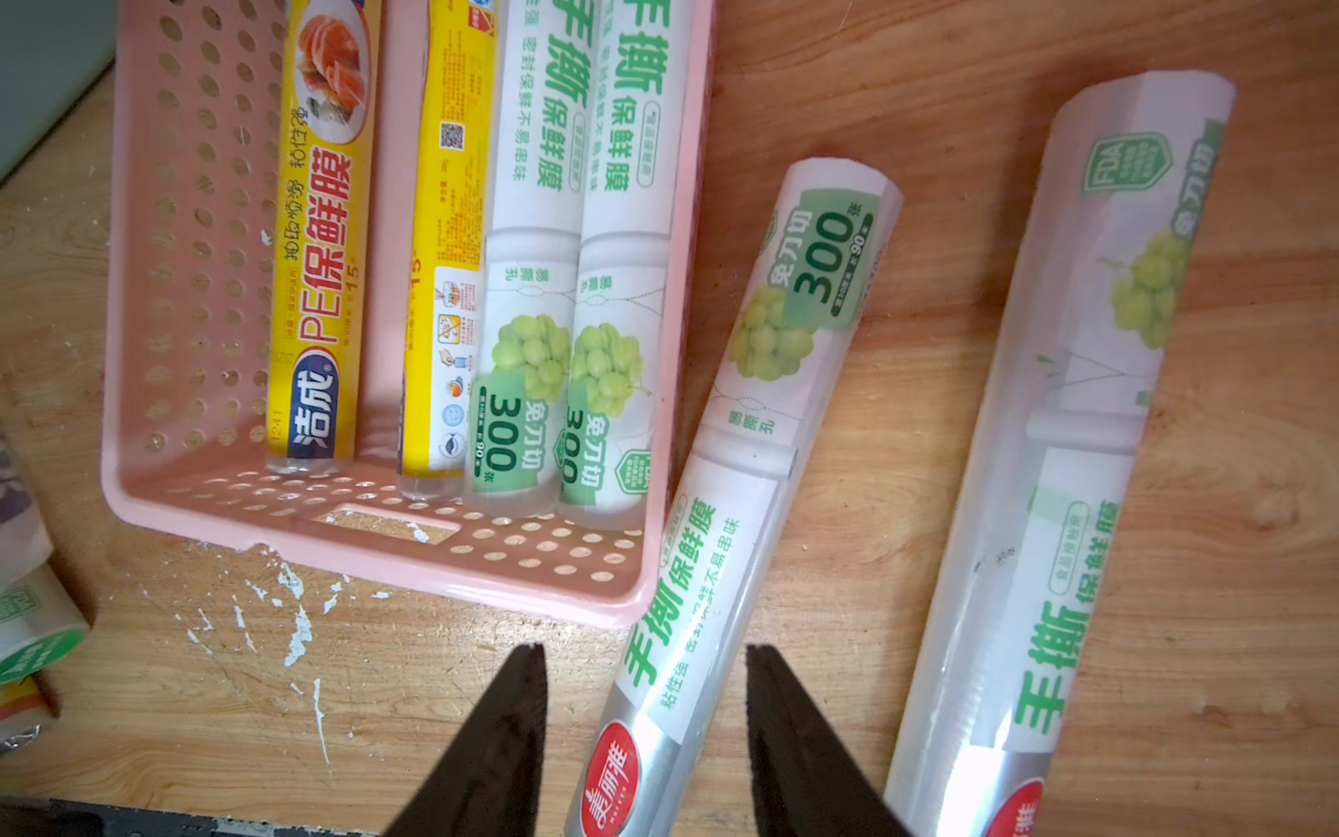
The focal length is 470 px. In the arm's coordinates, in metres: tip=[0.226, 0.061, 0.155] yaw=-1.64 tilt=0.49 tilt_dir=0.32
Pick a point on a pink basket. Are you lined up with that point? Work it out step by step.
Pink basket: pixel (188, 483)
Spot straight below the gripper: (707, 542)
Error right in the image ≈ -0.250 m
Error up in the image ≈ 0.015 m
Image right, in the arm's axes = (cos(yaw), sin(yaw)) = (cos(-1.64), sin(-1.64)) = (-0.069, -0.998)
Image up, in the arm's axes = (-sin(yaw), cos(yaw)) = (0.998, -0.069)
Move = error right * image right + error up * image up = -0.250 * (-0.069, -0.998) + 0.015 * (0.998, -0.069) = (0.032, 0.248) m
Goal = tip + move = (0.226, 0.061) + (0.032, 0.248) = (0.258, 0.309) m
Distance to move = sqrt(0.032^2 + 0.248^2) = 0.250 m
Lined up (within 0.02 m)? 0.250 >= 0.02, so no
